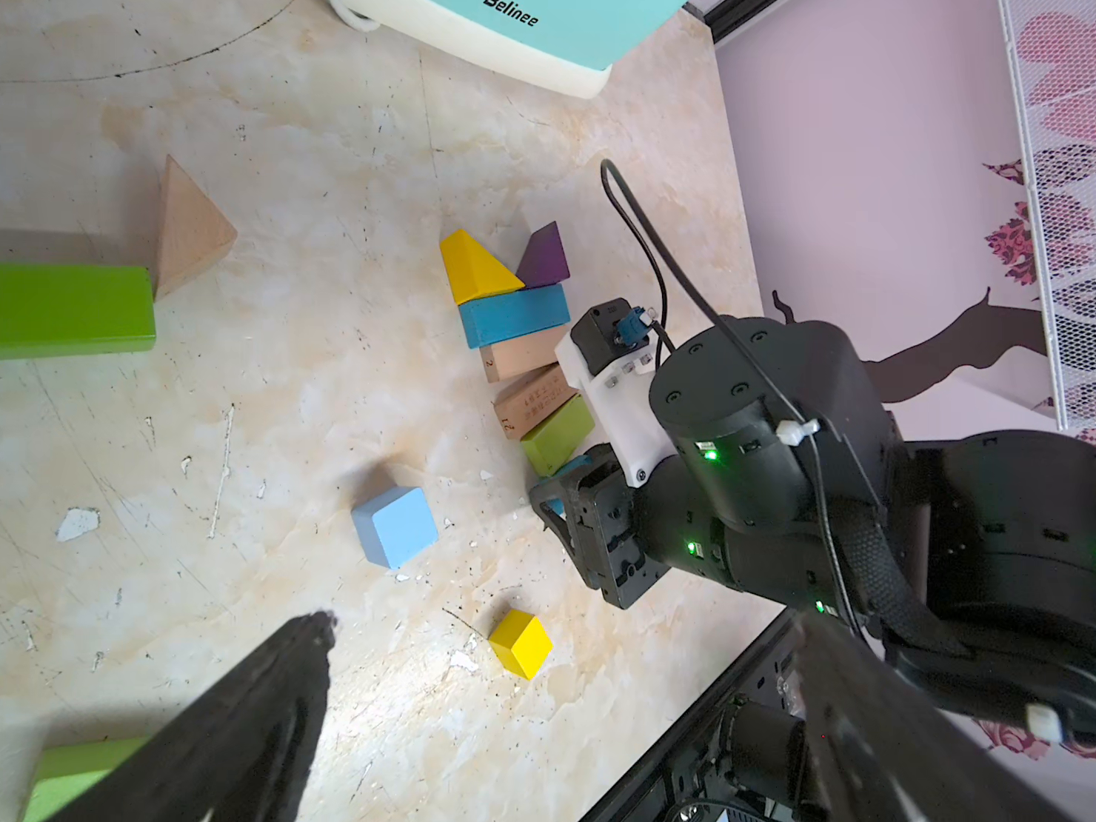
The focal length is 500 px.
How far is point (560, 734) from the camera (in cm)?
34.4
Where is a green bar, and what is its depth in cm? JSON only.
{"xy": [2, 312], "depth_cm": 17.5}
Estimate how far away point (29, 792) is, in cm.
16.8
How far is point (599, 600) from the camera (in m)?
0.389
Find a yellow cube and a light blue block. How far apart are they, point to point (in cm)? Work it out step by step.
Yellow cube: at (520, 643), depth ≈ 30.7 cm
Light blue block: at (397, 532), depth ≈ 25.9 cm
Offset in the image plane ≈ 10.1 cm
Depth offset = 30.7 − 25.9 = 4.8 cm
Total distance = √(offset in the image plane² + depth offset²) = √(10.1² + 4.8²) = 11.2 cm
